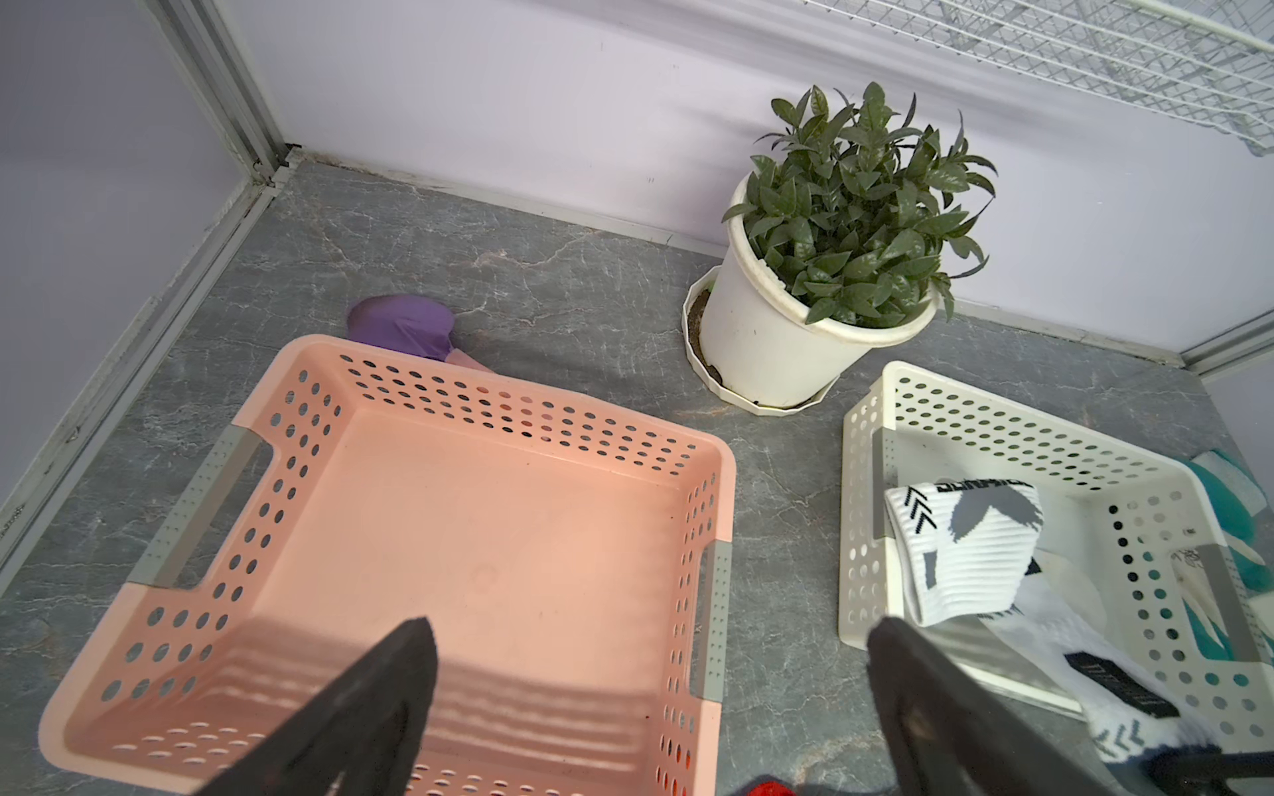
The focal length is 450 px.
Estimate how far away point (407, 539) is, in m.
0.317
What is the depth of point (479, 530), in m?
0.328
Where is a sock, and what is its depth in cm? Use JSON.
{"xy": [966, 529], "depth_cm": 32.5}
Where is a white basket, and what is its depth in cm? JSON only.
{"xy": [957, 432], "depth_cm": 42.7}
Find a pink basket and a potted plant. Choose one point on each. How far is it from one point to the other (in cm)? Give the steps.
Pink basket: at (501, 507), depth ~ 33.9 cm
Potted plant: at (833, 280), depth ~ 29.9 cm
Gap across the image ~ 27.9 cm
Depth gap = 33.9 - 29.9 = 4.0 cm
Straight-line distance = sqrt(gap across the image**2 + depth gap**2) = sqrt(27.9**2 + 4.0**2) = 28.2 cm
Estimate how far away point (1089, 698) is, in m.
0.267
